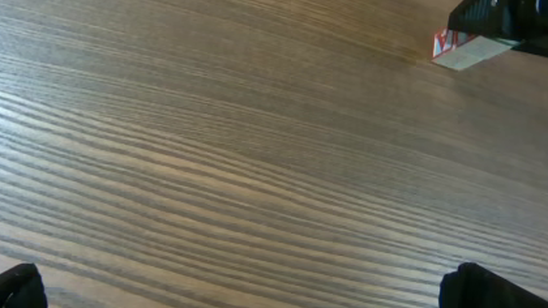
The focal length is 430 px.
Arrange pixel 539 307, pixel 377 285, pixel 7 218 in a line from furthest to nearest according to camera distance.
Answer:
pixel 377 285 → pixel 7 218 → pixel 539 307

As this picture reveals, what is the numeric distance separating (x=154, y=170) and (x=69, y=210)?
6.1cm

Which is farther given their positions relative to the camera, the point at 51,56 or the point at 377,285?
the point at 377,285

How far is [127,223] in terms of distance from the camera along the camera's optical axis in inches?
11.15

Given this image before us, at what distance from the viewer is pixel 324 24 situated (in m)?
0.354

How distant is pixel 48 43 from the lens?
0.937 feet

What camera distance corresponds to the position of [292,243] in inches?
12.43

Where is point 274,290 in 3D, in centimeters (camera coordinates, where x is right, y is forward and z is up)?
(0.0, 30.6, -9.7)

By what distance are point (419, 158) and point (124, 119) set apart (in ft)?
0.779

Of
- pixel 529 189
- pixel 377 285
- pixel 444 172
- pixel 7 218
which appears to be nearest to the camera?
pixel 7 218

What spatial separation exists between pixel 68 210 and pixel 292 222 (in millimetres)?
156

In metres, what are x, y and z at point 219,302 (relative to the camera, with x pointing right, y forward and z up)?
(-0.038, 0.293, -0.102)

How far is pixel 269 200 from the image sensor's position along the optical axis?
0.315 metres

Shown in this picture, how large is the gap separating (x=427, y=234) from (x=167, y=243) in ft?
0.673

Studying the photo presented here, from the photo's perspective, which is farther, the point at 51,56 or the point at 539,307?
the point at 51,56

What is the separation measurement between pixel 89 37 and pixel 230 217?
165 millimetres

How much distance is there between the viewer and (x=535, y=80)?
0.412m

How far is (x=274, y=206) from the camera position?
1.036ft

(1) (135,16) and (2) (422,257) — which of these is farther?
(2) (422,257)

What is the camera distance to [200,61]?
31.7 centimetres

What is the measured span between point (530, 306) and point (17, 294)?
0.316ft

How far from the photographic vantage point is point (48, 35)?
28.6 cm

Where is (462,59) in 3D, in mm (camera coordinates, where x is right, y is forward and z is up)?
(159, 364, 80)
